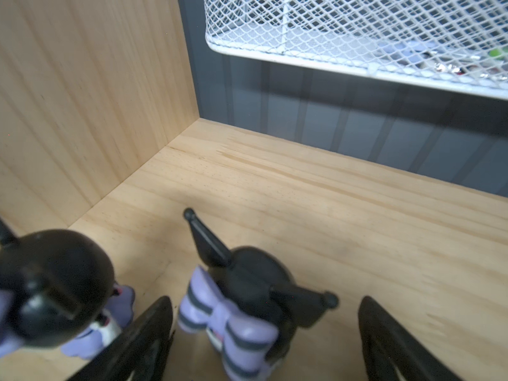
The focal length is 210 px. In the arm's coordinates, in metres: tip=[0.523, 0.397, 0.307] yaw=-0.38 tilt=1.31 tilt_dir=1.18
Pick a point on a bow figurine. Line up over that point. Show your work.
Bow figurine: pixel (242, 336)
Going straight down, the gripper lands at: (263, 307)
Error right in the image ≈ -0.007 m
Error up in the image ≈ -0.021 m
Image right, in the arm's axes = (cos(yaw), sin(yaw)) = (cos(-0.38), sin(-0.38)) = (0.929, -0.371)
Image up, in the arm's axes = (-sin(yaw), cos(yaw)) = (0.371, 0.929)
Move = error right · image right + error up · image up = -0.007 · (0.929, -0.371) + (-0.021) · (0.371, 0.929) = (-0.014, -0.017) m
Goal = tip + move = (0.523, 0.397) + (-0.014, -0.017) = (0.509, 0.380) m
Distance to move = √((-0.014)² + (-0.017)²) = 0.022 m
Already lined up (within 0.02 m)? 0.022 ≥ 0.02, so no
